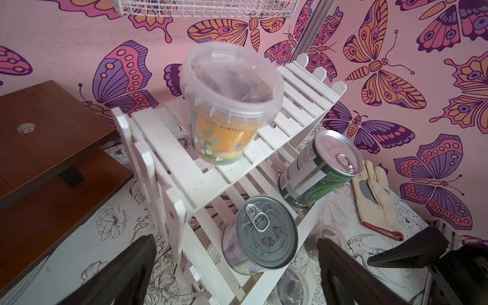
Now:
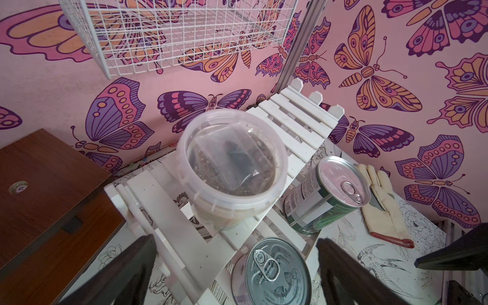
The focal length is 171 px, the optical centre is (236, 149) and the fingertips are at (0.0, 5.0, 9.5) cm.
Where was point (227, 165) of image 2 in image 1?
[228, 86]
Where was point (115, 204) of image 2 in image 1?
[121, 124]
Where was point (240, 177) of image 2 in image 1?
[239, 97]
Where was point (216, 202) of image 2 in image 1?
[215, 105]
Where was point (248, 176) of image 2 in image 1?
[247, 96]
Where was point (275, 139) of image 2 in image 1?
[275, 78]
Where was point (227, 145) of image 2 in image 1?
[230, 73]
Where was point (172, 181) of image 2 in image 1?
[175, 122]
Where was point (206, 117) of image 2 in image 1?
[210, 46]
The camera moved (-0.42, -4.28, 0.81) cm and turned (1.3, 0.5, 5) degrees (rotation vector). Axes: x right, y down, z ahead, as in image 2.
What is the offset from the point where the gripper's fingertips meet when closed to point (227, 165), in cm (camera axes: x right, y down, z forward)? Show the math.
Same point in image 1: (228, 86)
Lens distortion: small
Corrected for the turn = (228, 86) rotated by (-1.3, -0.5, -5) degrees = (221, 91)
Shift in y = 91 - 165 = -74 px
Pixels from centre = 91 - 149 = -58 px
Depth = (focal length * move down - pixels from centre * move ahead) / shift = (171 * (-4.28) - (-58) * 0.81) / (-74) = (-731.88 - (-46.98)) / (-74) = -684.9 / (-74) = 9.3 cm
Right of the camera = (x - centre x) * depth / focal length = (227 - 236) * 9.3 / 171 = -0.5 cm
Down from the camera = (y - centre y) * depth / focal length = (165 - 149) * 9.3 / 171 = 0.9 cm
Offset = (right, down, depth) - fingertips = (-0.5, 0.9, 9.3) - (0.0, 5.0, 9.5) = (-0.5, -4.1, -0.2) cm
Between the fingers? no
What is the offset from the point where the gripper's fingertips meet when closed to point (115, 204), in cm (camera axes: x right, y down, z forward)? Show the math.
Same point in image 1: (121, 124)
Lens distortion: small, but non-square pixels can throw off triangulation
Depth by eye ≈ 12.2 cm
Right of the camera ≈ -8.6 cm
Down from the camera ≈ 3.7 cm
Offset = (right, down, depth) - fingertips = (-8.6, 3.7, 12.2) - (0.0, 5.0, 9.5) = (-8.6, -1.3, 2.7) cm
Between the fingers? no
